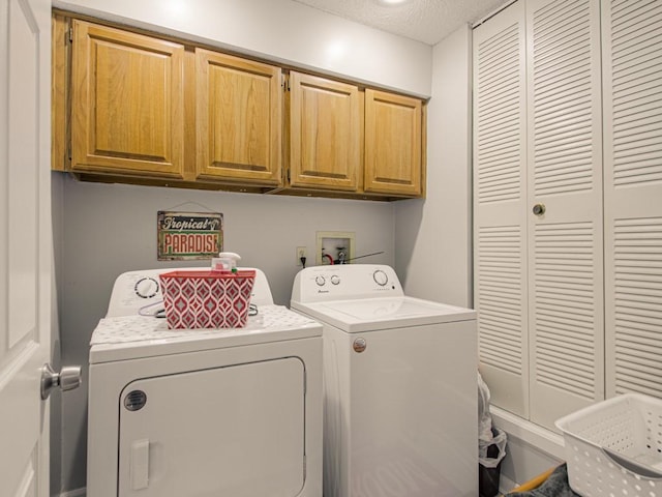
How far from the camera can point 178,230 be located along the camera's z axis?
199 centimetres

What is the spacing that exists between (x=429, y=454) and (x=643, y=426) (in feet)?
2.64

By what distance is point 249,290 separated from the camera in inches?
53.8

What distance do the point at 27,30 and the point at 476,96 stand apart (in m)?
2.03

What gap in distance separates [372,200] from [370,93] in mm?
707

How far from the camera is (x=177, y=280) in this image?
50.2 inches

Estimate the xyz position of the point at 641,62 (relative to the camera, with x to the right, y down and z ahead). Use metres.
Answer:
(1.19, -0.71, 1.42)

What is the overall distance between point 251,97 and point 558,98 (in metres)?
1.43

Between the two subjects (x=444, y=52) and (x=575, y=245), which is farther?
(x=444, y=52)

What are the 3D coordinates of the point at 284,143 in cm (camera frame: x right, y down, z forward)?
(-24, -54, 192)

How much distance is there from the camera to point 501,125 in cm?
196

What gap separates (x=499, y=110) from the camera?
197 cm

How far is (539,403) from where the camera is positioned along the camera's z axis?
1.75 metres

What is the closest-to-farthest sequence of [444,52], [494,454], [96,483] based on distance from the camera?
[96,483] < [494,454] < [444,52]

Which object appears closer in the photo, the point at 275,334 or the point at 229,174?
the point at 275,334

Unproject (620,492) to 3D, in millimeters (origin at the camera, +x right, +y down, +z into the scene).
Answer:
(890, 750, 1142)

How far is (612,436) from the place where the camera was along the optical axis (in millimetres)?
1349

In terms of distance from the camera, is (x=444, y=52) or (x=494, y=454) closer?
(x=494, y=454)

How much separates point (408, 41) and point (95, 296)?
88.4 inches

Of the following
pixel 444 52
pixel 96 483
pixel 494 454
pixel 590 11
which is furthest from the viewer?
pixel 444 52

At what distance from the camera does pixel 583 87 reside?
5.23 feet

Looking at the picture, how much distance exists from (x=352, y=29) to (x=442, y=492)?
2389 mm

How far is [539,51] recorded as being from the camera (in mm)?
1769
